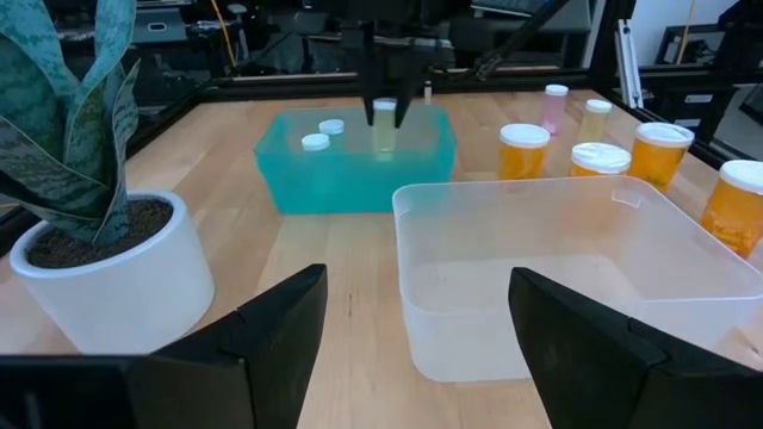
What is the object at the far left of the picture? It is a plant with broad, pointed green leaves in a white pot.
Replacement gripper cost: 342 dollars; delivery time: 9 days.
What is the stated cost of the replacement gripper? 342 dollars
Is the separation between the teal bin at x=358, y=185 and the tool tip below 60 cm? Yes.
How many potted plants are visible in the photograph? One potted plant
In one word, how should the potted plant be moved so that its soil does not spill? Upright
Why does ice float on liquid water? Ice floats because it is less dense than liquid water.
